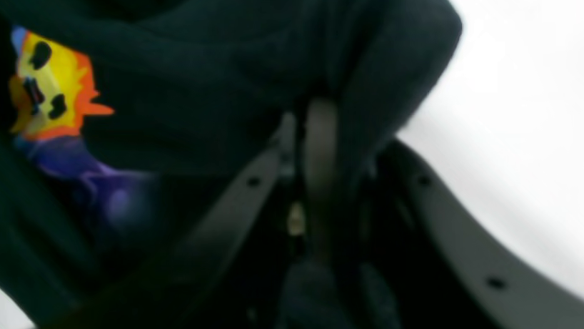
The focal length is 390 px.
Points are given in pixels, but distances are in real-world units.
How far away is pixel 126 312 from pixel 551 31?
0.530ft

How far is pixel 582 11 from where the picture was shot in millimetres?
130

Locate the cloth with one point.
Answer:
(223,64)

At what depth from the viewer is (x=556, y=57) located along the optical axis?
138 millimetres

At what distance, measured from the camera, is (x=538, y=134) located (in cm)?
14.6

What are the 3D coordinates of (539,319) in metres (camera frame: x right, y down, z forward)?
(0.032, 0.020, 0.048)

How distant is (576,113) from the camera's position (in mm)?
138

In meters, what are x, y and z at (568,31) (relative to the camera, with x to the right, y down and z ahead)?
(0.104, -0.050, 0.134)

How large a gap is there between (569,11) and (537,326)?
0.137 meters

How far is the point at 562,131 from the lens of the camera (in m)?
0.142

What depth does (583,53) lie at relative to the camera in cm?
13.3

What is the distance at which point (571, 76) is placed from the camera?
137 millimetres

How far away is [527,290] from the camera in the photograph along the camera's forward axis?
53 millimetres
